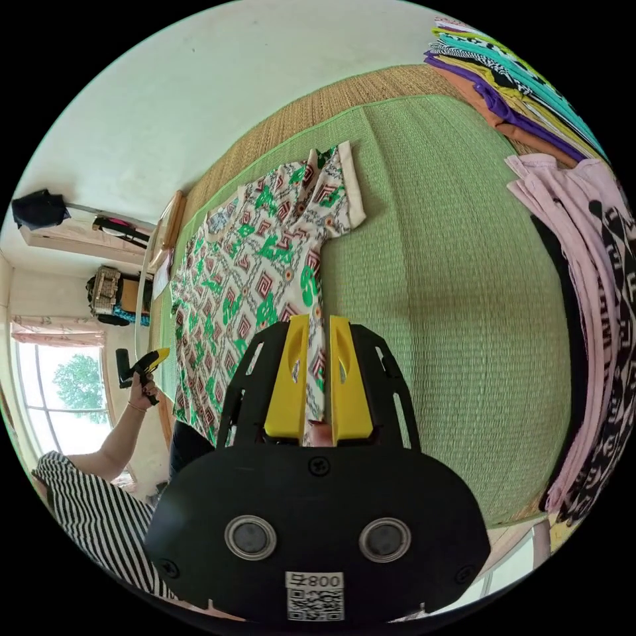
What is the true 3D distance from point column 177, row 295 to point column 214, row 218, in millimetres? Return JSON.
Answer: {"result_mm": 338}
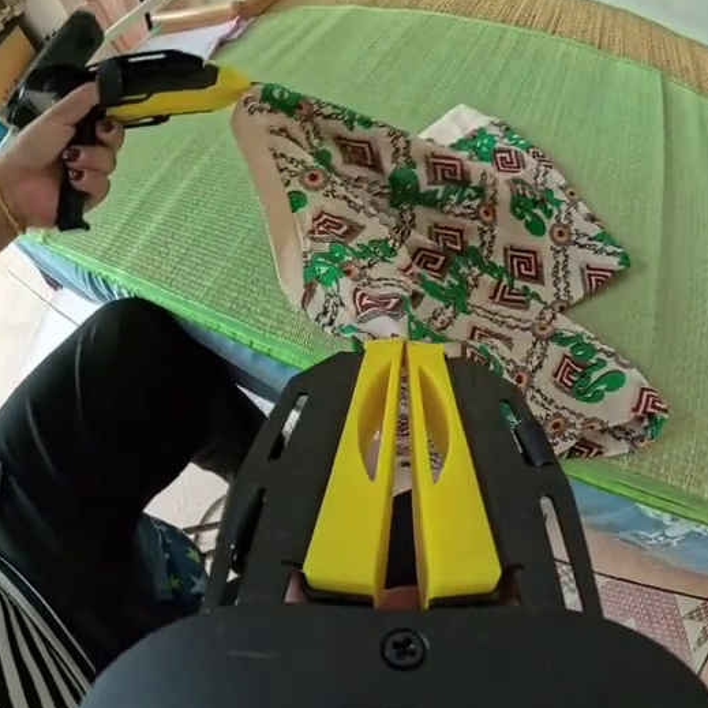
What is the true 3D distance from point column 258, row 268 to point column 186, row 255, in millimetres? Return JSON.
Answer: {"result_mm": 118}
